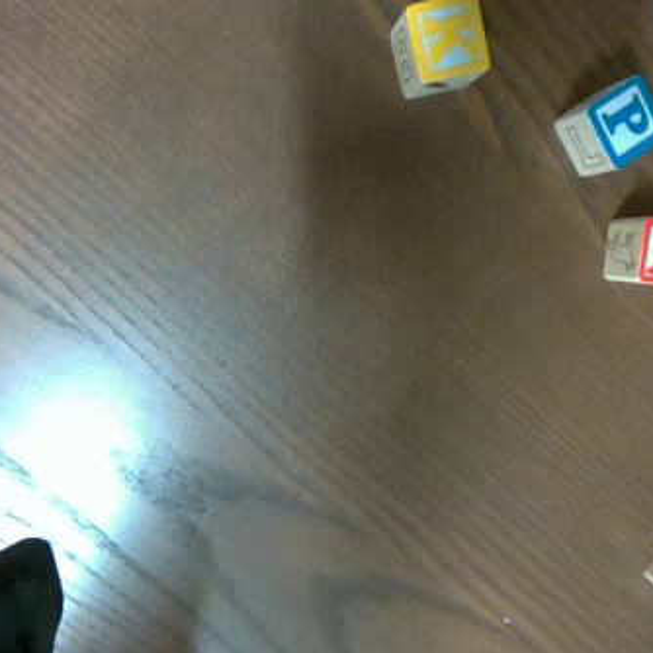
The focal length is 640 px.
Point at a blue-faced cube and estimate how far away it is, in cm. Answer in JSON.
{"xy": [614, 128], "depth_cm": 27.0}
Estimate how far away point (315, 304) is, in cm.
28.9
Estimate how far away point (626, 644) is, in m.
0.350
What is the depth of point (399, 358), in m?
0.301
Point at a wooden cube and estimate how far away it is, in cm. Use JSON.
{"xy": [435, 36], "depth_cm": 25.0}
